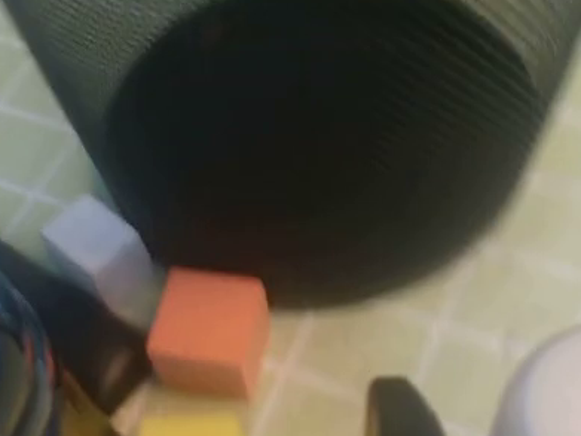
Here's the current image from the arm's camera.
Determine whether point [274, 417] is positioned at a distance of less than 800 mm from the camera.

Yes.

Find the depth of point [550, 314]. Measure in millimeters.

Point [550, 314] sits about 347 mm away.

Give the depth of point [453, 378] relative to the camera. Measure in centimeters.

Looks like 33.4 cm.

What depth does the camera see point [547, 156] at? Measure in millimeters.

It's about 401 mm away.

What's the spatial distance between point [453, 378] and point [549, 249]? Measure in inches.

That's roughly 2.8 in.

